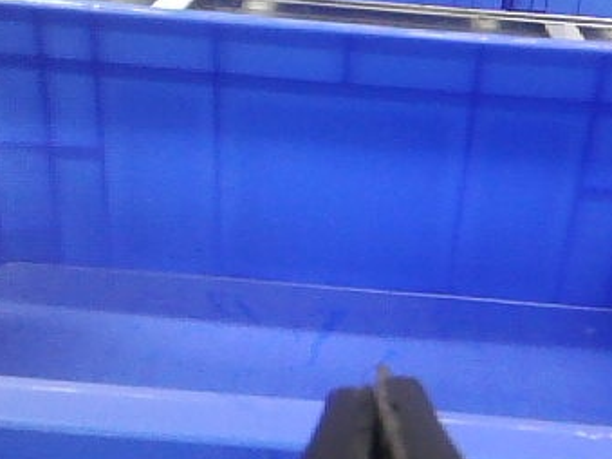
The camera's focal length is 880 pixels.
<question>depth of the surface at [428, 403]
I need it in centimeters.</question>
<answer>About 10 cm</answer>
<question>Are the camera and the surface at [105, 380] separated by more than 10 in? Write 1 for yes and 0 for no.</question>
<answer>1</answer>
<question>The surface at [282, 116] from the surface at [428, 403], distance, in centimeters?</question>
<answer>About 38 cm</answer>
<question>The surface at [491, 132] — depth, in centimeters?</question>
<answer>About 47 cm</answer>
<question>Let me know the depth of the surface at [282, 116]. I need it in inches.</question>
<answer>About 19 in</answer>
